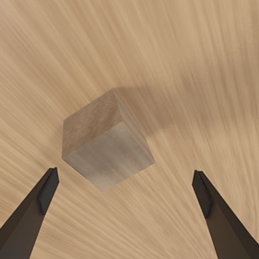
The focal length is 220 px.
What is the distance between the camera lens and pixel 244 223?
28.4 cm

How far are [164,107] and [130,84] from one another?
1.20 inches

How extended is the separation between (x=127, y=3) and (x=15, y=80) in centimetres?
7.0

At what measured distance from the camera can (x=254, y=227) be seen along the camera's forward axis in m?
0.30

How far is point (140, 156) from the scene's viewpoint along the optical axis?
0.12 m

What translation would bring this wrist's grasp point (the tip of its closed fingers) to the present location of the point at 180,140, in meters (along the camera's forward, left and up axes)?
(0.052, -0.042, 0.017)

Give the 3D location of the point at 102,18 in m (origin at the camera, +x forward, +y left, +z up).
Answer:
(0.106, 0.013, 0.055)

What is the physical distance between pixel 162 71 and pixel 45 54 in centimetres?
6.6

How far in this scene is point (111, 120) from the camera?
107 millimetres

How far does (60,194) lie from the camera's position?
6.92 inches

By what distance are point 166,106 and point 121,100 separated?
32mm

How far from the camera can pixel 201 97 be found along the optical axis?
14.8 centimetres

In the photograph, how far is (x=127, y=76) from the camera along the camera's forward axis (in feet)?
0.42

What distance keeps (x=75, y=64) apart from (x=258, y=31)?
0.11m

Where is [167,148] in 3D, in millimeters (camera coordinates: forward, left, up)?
(171, -30, -15)

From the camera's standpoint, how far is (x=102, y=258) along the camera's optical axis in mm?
260

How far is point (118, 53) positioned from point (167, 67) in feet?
0.10

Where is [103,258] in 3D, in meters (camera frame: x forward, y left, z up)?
(0.260, 0.032, -0.155)

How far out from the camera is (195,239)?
28.2 centimetres
